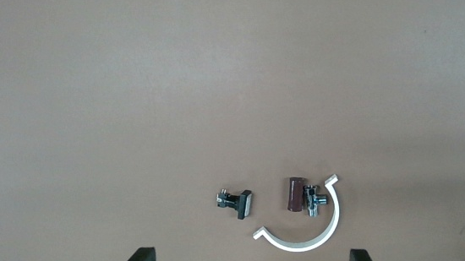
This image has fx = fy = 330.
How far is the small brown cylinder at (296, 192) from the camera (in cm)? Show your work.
Real size ≈ 6.4 cm
Edges: (295, 211), (297, 178)
Size in pixels = √((297 - 295)² + (211 - 178)²) = 33 px
Depth = focal length × real size / size in pixels = 330 × 6.4 / 33 = 64.0 cm
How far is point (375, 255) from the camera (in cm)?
64.8
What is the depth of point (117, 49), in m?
0.618
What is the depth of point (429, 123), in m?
0.605
